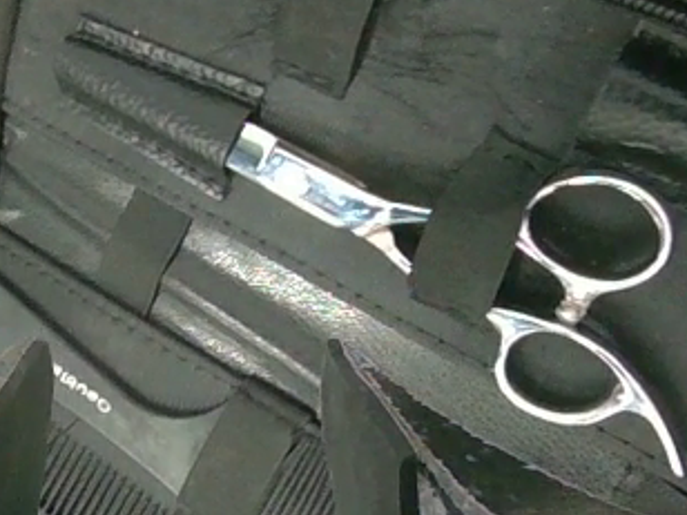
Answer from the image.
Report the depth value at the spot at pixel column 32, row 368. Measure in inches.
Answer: 5 inches.
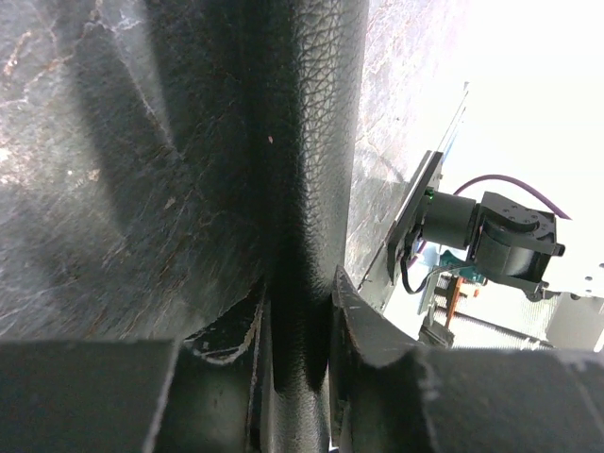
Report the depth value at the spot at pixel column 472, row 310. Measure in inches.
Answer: 138 inches.
